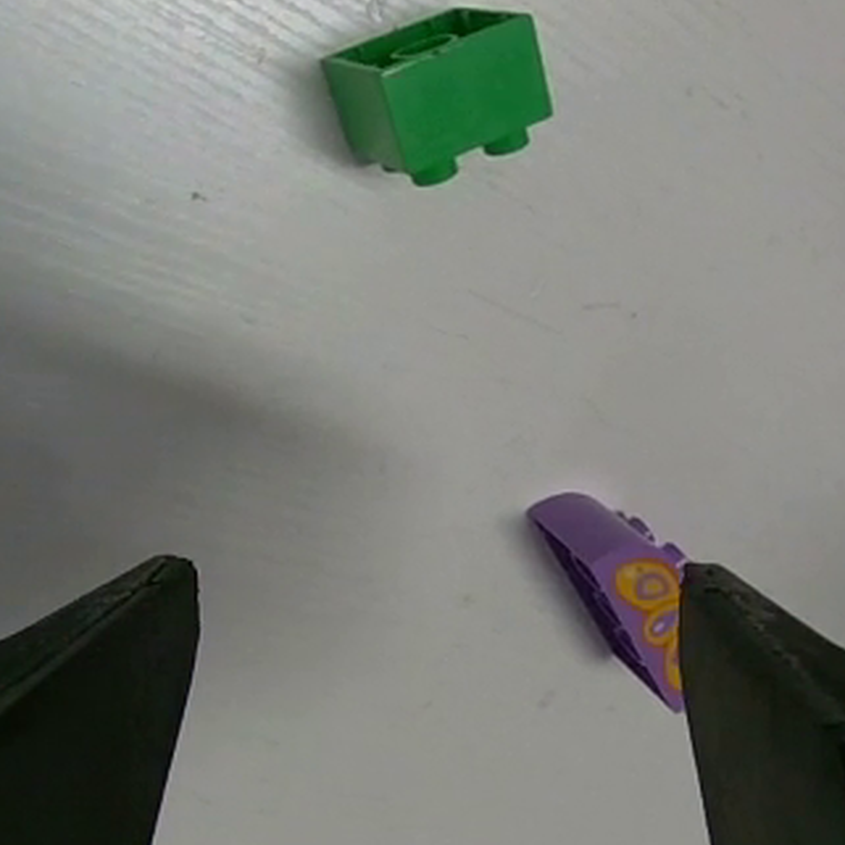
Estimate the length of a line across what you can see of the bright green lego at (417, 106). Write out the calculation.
Physical size ≈ 4.0 cm
Opposite edges: (347, 133), (541, 59)
Size in the image = √((541 − 347)² + (133 − 59)²) = 208 px
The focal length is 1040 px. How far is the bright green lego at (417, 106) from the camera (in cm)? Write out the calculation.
Distance from the camera = focal length × physical size / size in the image = 1040 × 4.0 / 208 = 20.0 cm
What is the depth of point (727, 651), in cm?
12.0
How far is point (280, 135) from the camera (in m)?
0.205
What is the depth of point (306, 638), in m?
0.256
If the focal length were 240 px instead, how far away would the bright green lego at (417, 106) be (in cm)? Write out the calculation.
Distance from the camera = focal length × physical size / size in the image = 240 × 4.0 / 208 = 4.6 cm
